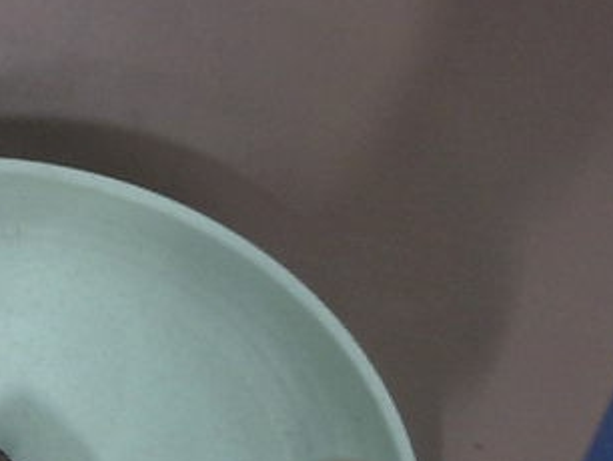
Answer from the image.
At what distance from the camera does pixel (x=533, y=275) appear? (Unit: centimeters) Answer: Approx. 22.5 centimeters
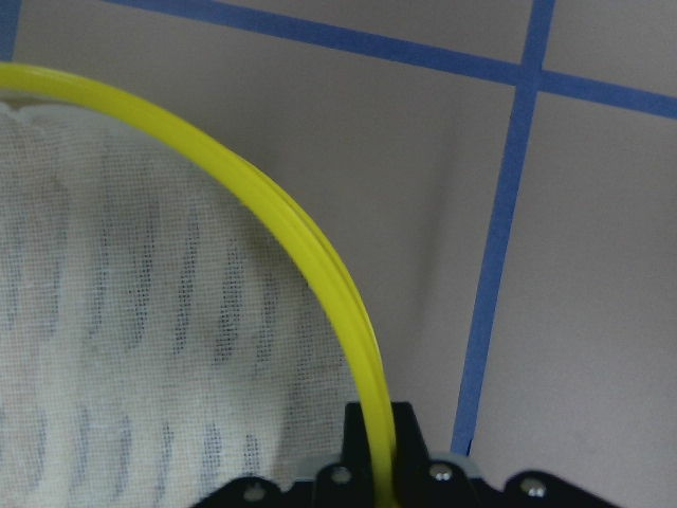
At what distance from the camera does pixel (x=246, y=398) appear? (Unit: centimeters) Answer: Approx. 18.7 centimeters
